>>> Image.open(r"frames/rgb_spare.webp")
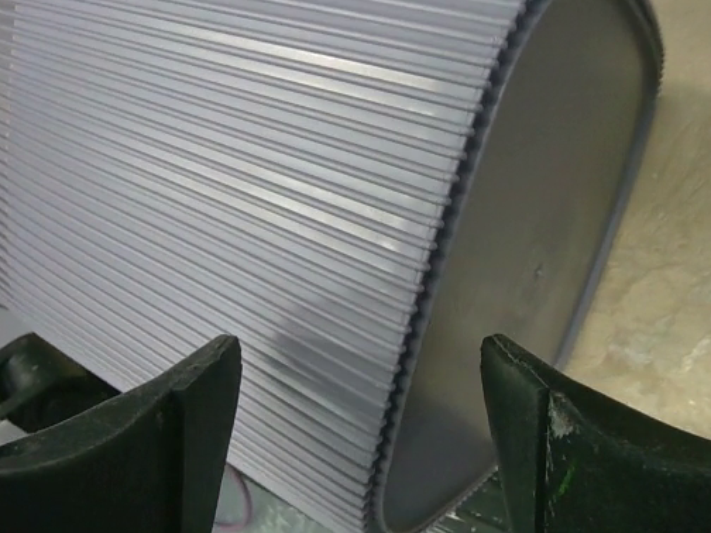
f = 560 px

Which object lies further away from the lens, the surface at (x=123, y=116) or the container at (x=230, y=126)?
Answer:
surface at (x=123, y=116)
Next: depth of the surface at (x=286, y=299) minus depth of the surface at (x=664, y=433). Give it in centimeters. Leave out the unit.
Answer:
7.7
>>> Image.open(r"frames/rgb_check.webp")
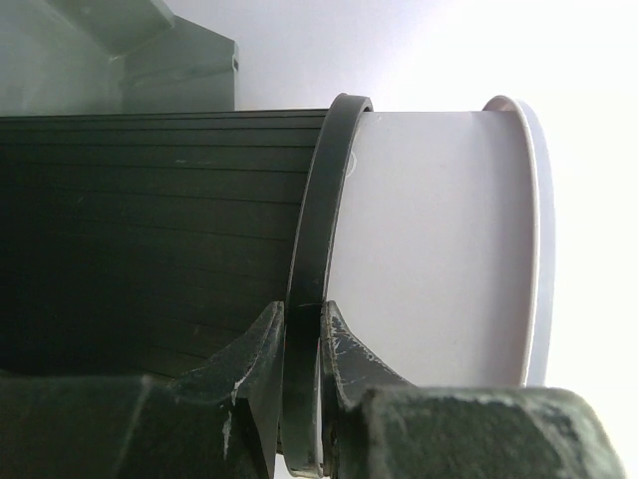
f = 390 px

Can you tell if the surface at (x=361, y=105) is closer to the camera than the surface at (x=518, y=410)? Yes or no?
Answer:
no
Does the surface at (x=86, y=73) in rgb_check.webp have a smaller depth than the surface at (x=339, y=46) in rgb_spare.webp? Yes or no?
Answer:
no
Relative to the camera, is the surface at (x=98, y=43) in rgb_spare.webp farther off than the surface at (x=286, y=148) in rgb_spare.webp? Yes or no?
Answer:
yes
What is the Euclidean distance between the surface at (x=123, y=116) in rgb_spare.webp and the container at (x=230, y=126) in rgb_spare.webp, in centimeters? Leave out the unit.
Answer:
5.0
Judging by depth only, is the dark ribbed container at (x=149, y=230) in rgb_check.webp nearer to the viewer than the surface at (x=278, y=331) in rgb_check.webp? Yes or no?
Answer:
no
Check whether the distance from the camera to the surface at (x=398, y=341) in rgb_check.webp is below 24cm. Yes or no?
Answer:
yes
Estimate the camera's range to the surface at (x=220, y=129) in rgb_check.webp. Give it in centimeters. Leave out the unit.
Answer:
18.8
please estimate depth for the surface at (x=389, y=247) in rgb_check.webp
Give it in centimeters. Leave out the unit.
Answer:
15.6
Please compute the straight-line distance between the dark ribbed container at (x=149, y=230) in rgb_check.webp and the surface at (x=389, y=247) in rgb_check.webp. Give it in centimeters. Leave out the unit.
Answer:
10.9
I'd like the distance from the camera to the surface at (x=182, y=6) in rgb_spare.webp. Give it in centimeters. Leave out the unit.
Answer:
17.5
